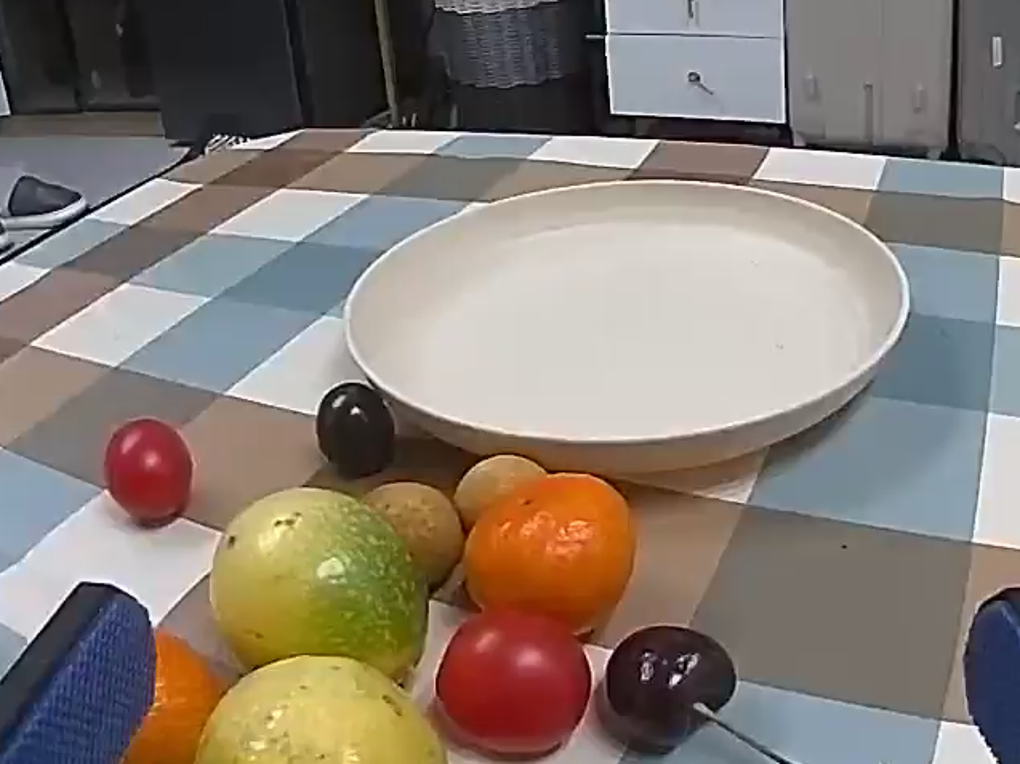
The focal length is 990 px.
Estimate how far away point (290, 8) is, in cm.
220.8
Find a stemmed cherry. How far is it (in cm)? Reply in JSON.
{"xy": [671, 687], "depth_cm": 21.6}
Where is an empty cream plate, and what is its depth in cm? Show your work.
Location: (836, 260)
Edge pixels: (344, 302), (886, 356)
Size in the image = sqrt((886 - 344)**2 + (356 - 302)**2) = 545 px
Physical size ~ 20.9 cm
Depth = focal length * physical size / size in the image = 990 * 20.9 / 545 = 38.0 cm
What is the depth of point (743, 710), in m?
0.231
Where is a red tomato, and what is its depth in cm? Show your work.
Location: (511, 679)
Edge pixels: (441, 663), (585, 711)
Size in the image = sqrt((585 - 441)**2 + (711 - 663)**2) = 152 px
Physical size ~ 3.5 cm
Depth = focal length * physical size / size in the image = 990 * 3.5 / 152 = 22.8 cm
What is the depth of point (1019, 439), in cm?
31.6
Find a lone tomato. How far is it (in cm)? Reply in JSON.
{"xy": [148, 471], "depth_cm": 30.6}
